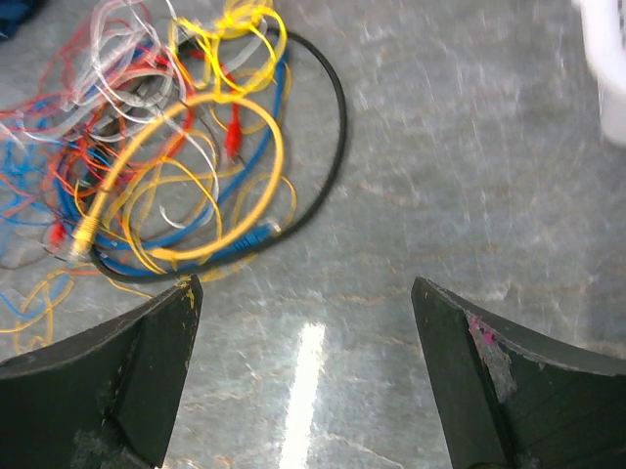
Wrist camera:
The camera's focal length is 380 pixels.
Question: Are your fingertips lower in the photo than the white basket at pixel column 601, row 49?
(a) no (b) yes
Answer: (b) yes

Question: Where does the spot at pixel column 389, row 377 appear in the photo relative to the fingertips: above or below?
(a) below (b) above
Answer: (a) below

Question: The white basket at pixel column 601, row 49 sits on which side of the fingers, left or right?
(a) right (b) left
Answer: (a) right

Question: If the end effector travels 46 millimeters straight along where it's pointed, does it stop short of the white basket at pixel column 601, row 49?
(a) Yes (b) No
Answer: (a) Yes

